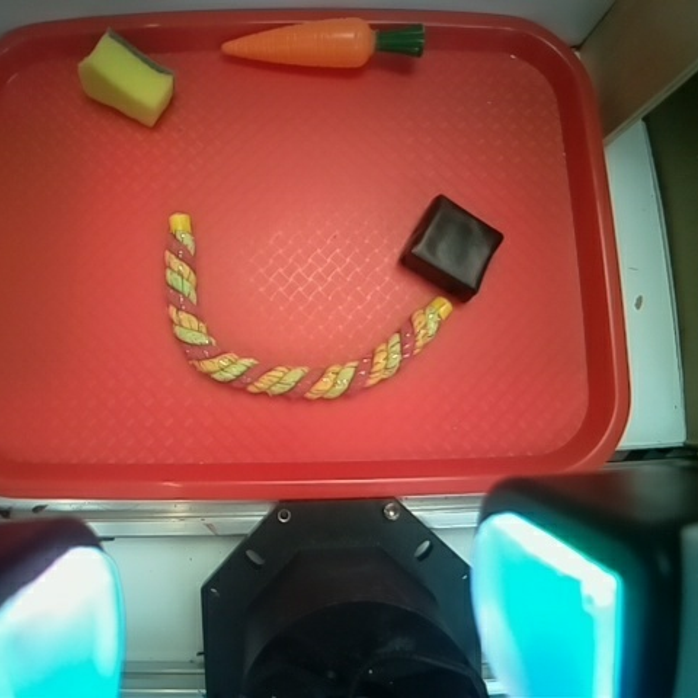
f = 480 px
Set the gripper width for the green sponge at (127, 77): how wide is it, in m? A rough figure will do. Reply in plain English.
The breadth of the green sponge at (127, 77) is about 0.04 metres.
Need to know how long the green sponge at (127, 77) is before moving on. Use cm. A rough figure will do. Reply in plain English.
The longest visible dimension of the green sponge at (127, 77) is 5 centimetres.
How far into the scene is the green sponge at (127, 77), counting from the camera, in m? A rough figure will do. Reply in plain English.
The depth of the green sponge at (127, 77) is 0.27 metres.
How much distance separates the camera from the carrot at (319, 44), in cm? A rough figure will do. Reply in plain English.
The distance between the lens and the carrot at (319, 44) is 28 centimetres.
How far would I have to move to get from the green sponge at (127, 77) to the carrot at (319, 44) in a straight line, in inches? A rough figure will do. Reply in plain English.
The distance from the green sponge at (127, 77) to the carrot at (319, 44) is 5 inches.
